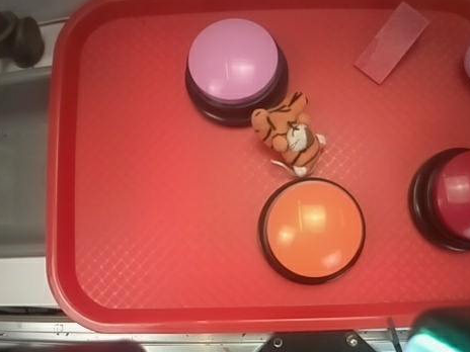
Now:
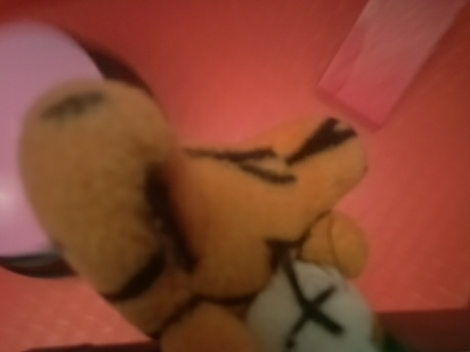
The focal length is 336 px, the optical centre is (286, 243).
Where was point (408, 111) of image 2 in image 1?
[394, 79]
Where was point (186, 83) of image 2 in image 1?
[298, 56]
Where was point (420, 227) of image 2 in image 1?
[394, 130]
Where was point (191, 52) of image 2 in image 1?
[302, 43]
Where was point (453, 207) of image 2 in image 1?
[410, 124]
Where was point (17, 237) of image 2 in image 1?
[236, 97]
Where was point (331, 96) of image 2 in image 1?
[359, 68]
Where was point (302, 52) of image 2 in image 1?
[349, 48]
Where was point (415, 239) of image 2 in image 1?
[391, 135]
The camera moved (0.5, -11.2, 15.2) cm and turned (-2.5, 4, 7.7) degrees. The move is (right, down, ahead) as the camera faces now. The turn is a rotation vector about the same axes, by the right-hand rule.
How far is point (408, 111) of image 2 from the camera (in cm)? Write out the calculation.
Same point in image 1: (394, 79)
Lens distortion: too large to triangulate
Depth ~ 12.8 cm
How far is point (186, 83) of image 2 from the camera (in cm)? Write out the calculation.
Same point in image 1: (298, 56)
Lens distortion: too large to triangulate
Depth ~ 12.0 cm
